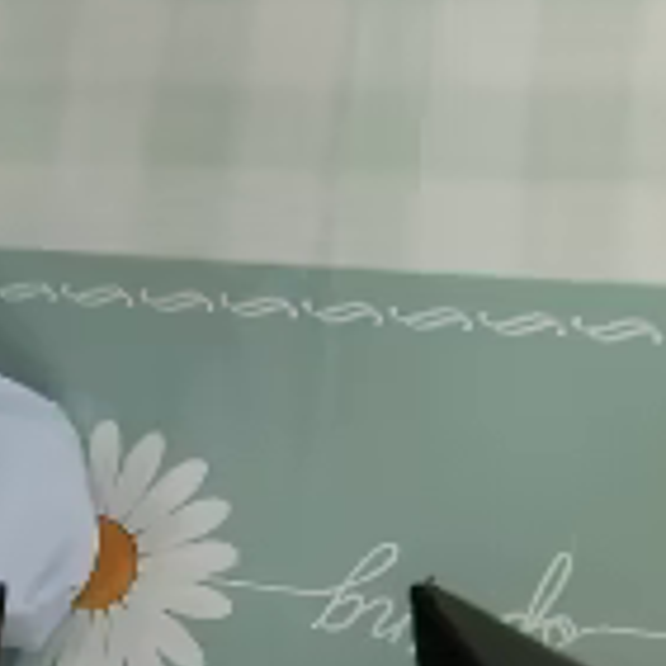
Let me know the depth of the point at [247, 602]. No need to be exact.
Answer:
about 43 centimeters
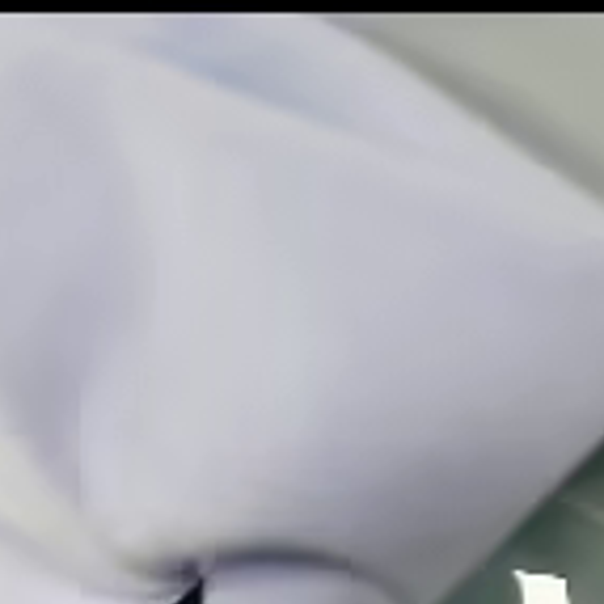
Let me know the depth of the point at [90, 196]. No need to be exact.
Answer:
about 20 centimeters
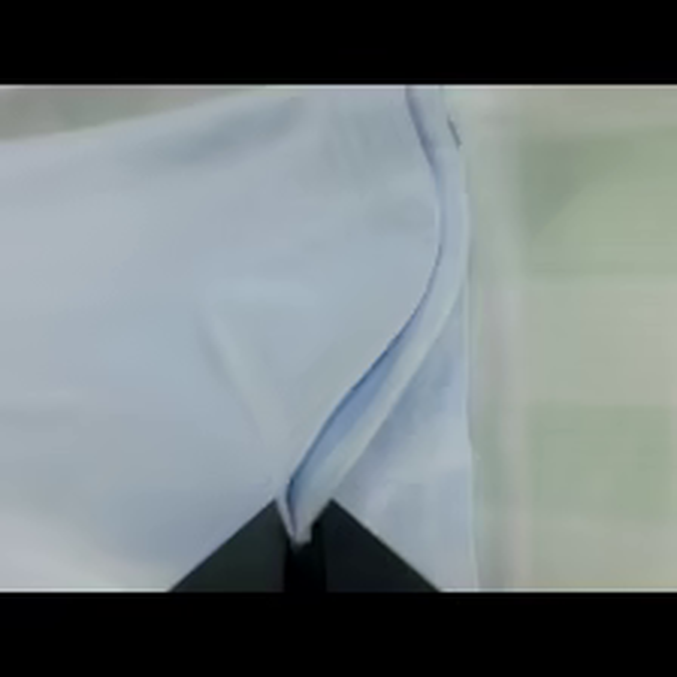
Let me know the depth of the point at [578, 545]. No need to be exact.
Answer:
about 24 centimeters
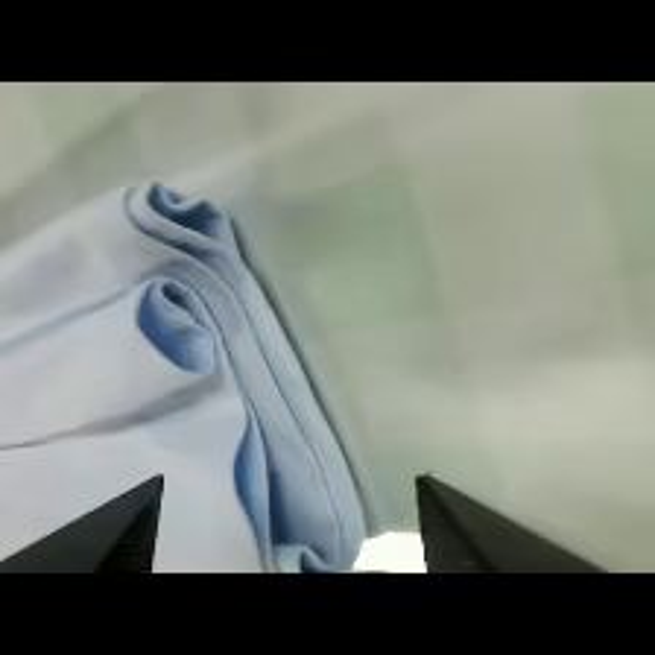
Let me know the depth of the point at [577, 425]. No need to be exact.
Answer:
about 17 centimeters
